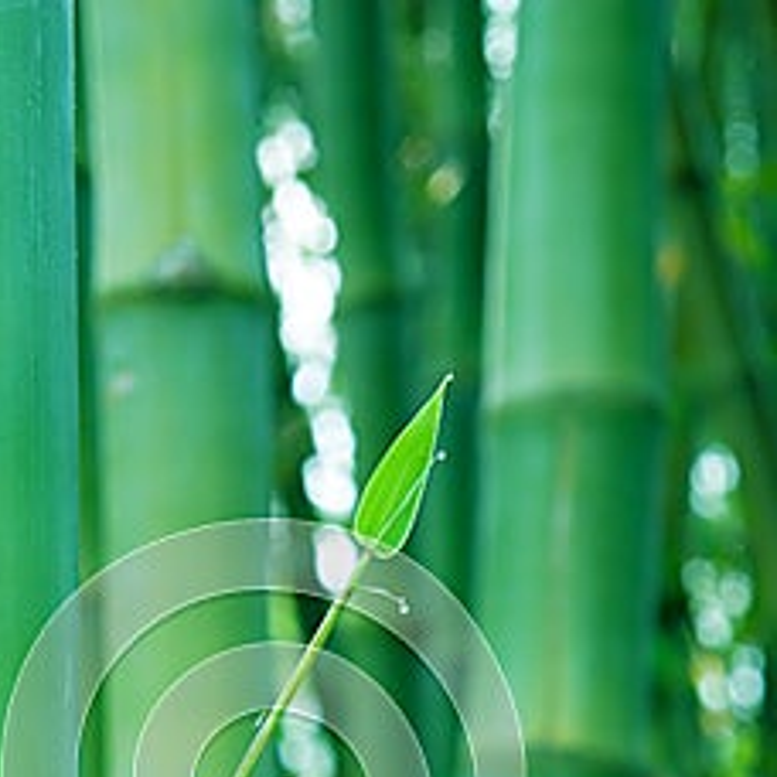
How wide do my fingers need to spread to hold the pointed green leaf at (400, 478), in cm?
1.3
Figure out the length of the pointed green leaf at (400, 478). Measure in cm.
4.7
Camera distance of the slender bamboo sprout at (379, 540), in cm?
102.1
